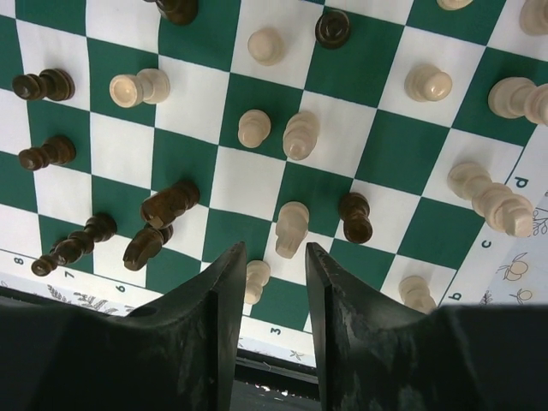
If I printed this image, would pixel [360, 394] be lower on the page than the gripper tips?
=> yes
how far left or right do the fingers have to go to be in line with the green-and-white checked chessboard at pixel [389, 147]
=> right 59 mm
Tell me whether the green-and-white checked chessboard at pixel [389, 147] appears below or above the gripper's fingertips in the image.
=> above
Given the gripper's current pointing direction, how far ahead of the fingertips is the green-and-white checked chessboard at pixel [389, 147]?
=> 52 mm
